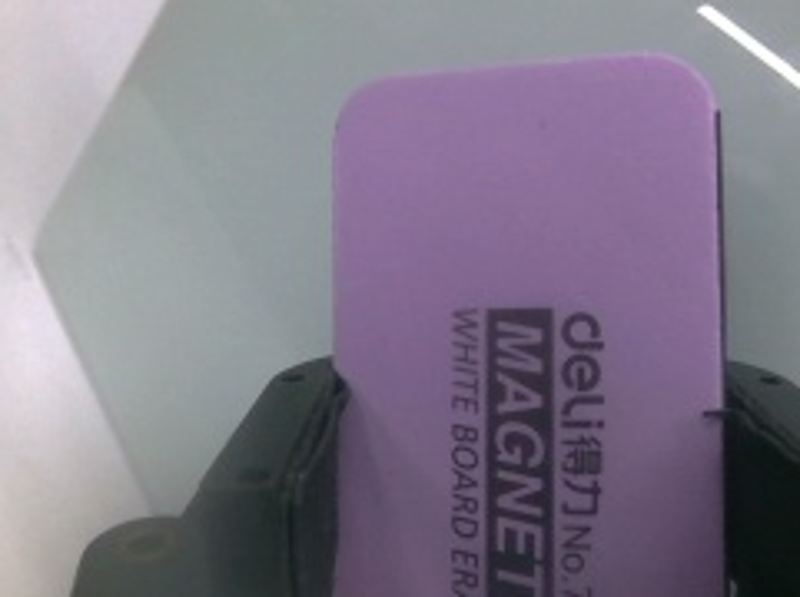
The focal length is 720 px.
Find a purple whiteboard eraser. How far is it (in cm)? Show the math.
Pixel: (532, 575)
Opposite edges: (350, 411), (708, 411)
Size in the image = 708 - 350 = 358 px
True size ≈ 4.0 cm
Distance = focal length * true size / size in the image = 720 * 4.0 / 358 = 8.0 cm
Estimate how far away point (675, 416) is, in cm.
7.9
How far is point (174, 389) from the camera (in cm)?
18.4
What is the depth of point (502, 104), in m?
0.085
